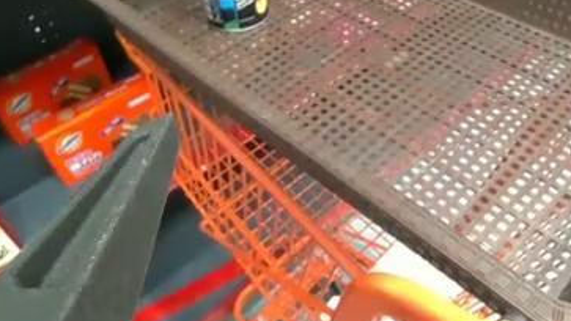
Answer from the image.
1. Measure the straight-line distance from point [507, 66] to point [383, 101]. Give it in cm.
12.5 centimeters
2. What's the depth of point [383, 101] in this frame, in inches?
17.3 inches
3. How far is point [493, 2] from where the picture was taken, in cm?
51.2 centimeters
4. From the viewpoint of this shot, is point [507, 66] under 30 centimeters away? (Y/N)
N
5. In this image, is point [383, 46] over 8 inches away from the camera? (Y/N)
Y
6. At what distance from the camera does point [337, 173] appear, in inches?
12.6 inches
